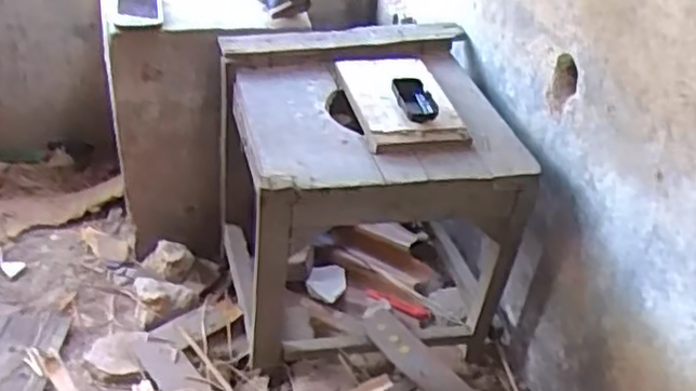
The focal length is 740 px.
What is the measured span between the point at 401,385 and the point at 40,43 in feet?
3.326

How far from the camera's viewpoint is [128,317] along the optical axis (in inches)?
52.94

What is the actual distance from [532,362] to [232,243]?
1.986ft

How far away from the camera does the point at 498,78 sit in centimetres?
126.7

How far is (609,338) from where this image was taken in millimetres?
1076

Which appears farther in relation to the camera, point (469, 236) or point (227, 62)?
point (469, 236)

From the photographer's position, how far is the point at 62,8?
4.789ft

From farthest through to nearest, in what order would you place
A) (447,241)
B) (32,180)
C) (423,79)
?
(32,180)
(447,241)
(423,79)

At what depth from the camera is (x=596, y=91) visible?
3.419 feet

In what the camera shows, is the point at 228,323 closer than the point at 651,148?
No

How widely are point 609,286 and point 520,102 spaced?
349 mm

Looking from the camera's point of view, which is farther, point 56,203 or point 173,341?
point 56,203

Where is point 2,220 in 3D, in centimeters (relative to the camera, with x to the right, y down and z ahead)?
(-72.0, 5.3, 153.7)

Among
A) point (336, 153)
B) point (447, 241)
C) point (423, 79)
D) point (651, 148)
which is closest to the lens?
point (651, 148)

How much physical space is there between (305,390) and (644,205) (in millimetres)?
627

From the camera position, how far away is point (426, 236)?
1.505 meters

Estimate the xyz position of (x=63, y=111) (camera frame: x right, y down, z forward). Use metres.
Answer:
(-0.612, -0.180, 1.587)

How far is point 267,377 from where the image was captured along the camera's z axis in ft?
4.173

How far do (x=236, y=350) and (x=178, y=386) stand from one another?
0.386 ft

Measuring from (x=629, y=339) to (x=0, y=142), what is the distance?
4.586 feet

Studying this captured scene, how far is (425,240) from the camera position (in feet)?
4.949

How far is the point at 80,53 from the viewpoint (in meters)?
1.497

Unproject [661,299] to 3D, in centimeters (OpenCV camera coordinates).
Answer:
(41.3, 13.7, 97.0)
